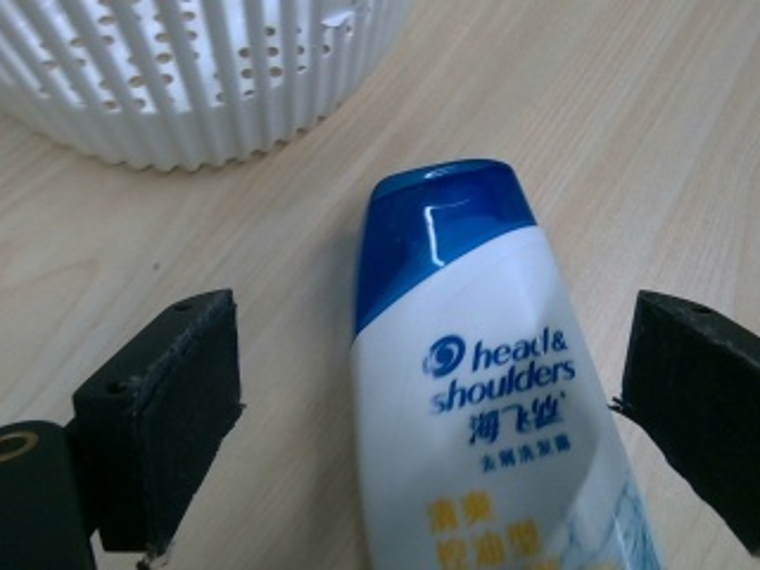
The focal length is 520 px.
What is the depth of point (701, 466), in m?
0.079
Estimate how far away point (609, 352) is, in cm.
15.3
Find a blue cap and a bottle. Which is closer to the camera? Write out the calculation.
Blue cap: at (445, 207), depth ~ 12.2 cm
Bottle: at (497, 483), depth ~ 10.1 cm
Comparison: 10.1 < 12.2
Answer: bottle
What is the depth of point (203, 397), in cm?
8.2
